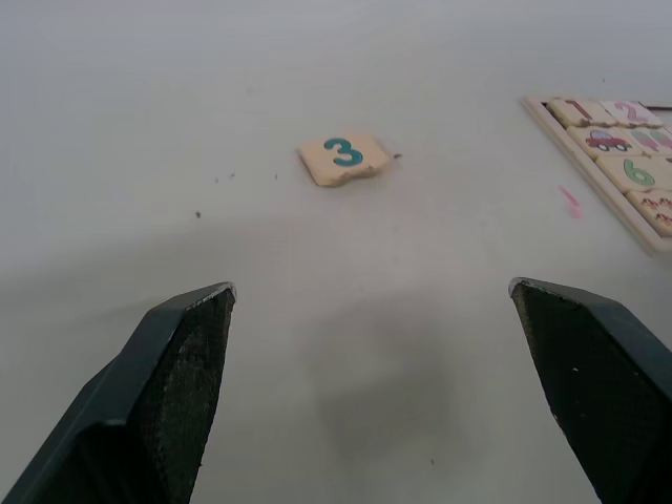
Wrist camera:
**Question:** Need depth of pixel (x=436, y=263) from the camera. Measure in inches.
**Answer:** The depth is 6.2 in.

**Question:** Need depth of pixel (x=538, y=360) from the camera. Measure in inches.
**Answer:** The depth is 3.5 in.

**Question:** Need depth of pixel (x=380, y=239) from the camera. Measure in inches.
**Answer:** The depth is 6.4 in.

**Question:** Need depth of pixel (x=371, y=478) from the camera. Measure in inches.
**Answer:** The depth is 4.2 in.

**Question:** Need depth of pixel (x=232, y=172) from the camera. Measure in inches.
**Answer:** The depth is 6.8 in.

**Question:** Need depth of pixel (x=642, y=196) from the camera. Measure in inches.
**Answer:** The depth is 7.8 in.

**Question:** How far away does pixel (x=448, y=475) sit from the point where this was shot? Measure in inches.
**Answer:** The camera is 4.3 in from pixel (x=448, y=475).

